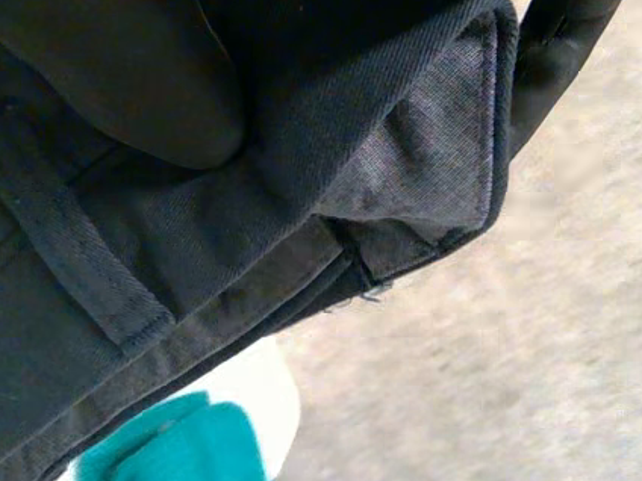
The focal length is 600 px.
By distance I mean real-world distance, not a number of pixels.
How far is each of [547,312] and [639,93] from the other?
0.275 m

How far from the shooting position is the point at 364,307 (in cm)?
78.6

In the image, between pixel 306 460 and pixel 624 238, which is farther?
pixel 306 460

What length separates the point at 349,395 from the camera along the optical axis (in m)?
0.829

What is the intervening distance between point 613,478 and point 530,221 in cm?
35.9

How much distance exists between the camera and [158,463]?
44.1 centimetres

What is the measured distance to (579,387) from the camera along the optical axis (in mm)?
760

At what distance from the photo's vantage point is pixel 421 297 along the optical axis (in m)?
0.768

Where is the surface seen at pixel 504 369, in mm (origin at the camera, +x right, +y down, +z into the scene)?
(234, 164, 773)

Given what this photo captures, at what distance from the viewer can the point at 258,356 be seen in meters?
0.770

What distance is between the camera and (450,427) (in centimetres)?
81.1

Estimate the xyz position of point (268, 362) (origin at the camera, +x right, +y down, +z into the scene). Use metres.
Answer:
(-0.069, 0.160, 0.796)

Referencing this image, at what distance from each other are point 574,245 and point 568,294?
0.201ft

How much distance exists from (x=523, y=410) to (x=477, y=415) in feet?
0.189

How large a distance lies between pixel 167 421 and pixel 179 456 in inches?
2.15

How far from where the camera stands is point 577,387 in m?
0.760

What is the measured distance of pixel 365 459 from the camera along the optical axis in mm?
851

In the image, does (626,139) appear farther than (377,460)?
No

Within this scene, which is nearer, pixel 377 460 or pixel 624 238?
pixel 624 238

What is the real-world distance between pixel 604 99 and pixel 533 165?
10.4 cm

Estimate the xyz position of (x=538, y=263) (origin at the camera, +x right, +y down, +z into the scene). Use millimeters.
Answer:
(262, 28, 726)
